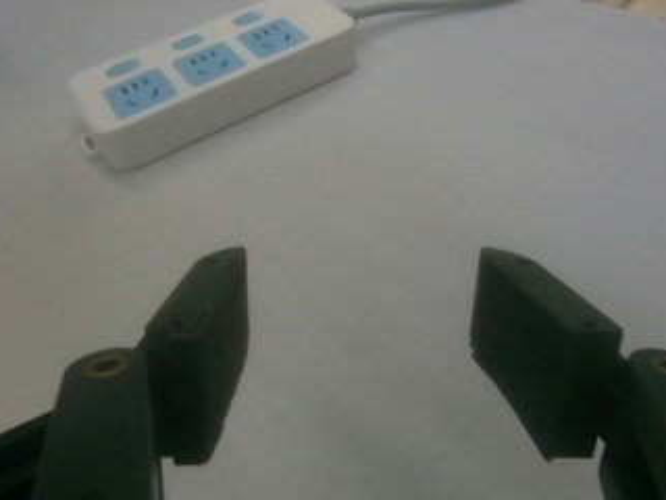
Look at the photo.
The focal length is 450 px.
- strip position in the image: column 215, row 80
